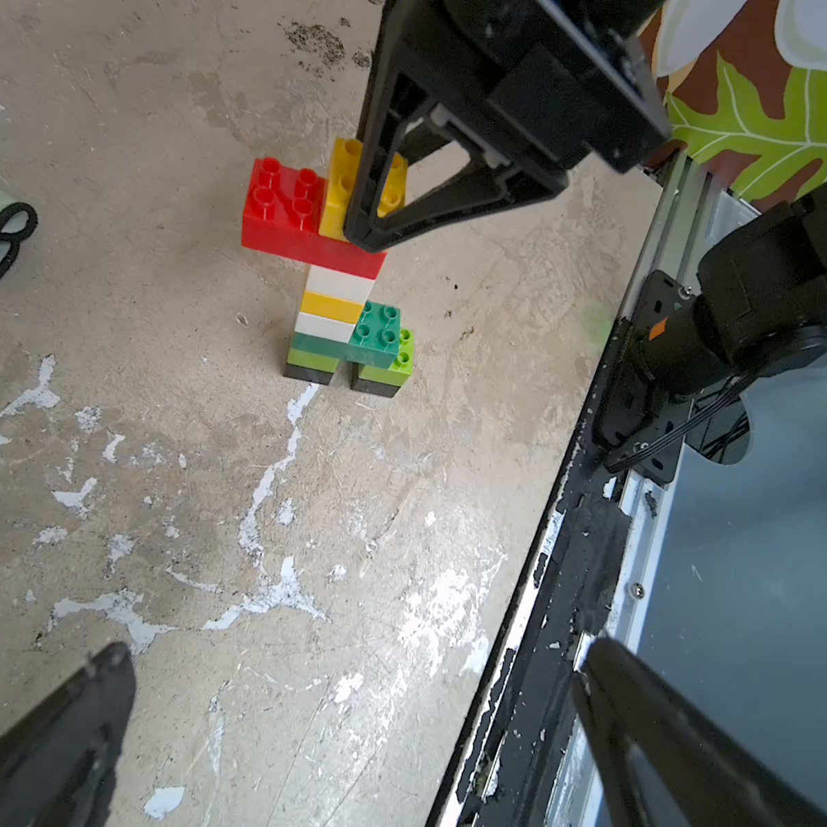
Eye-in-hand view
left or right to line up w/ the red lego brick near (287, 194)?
Left

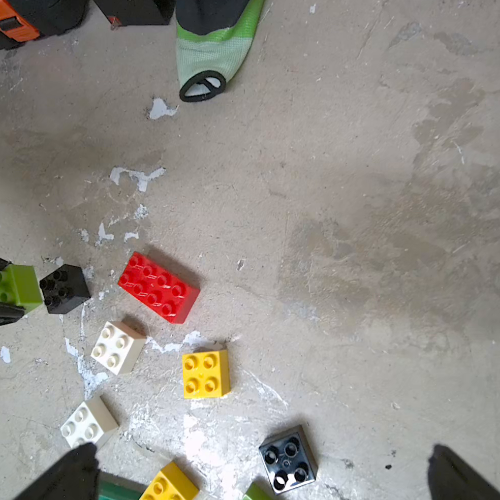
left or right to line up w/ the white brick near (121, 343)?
Left

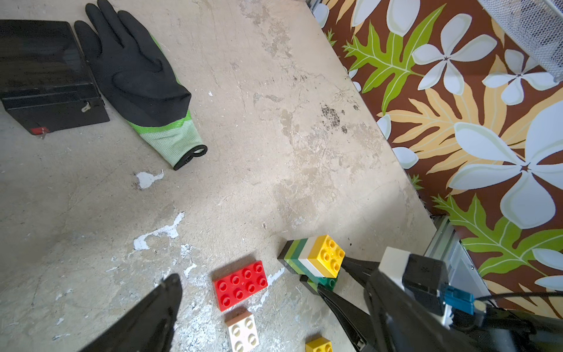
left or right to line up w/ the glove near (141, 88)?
Left

